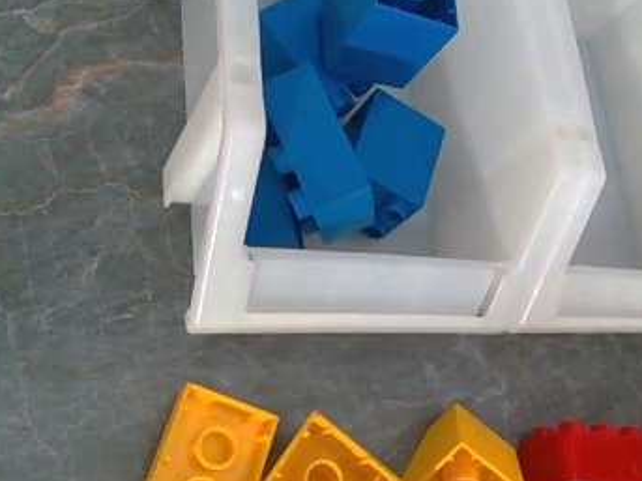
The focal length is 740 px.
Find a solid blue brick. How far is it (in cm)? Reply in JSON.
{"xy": [390, 17], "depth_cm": 23.7}
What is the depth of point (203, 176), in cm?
23.3
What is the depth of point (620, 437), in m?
0.29
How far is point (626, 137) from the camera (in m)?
0.38
